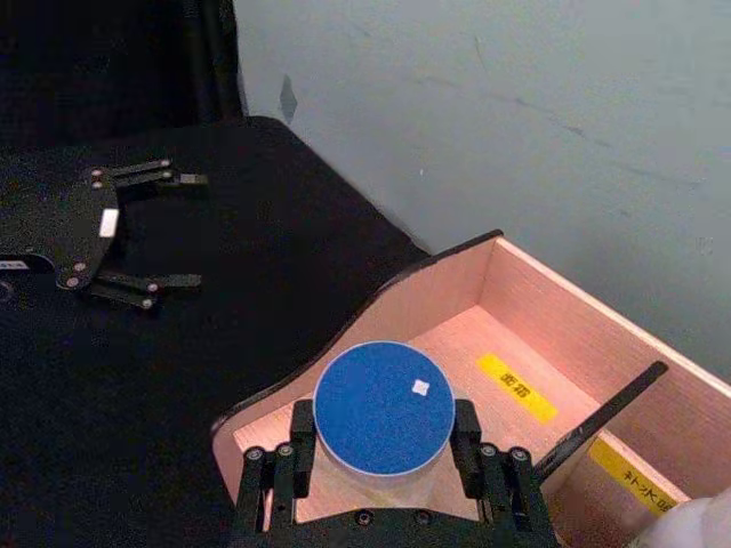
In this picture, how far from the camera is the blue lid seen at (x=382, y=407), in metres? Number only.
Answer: 0.149
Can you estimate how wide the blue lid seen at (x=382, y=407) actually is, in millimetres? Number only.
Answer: 47
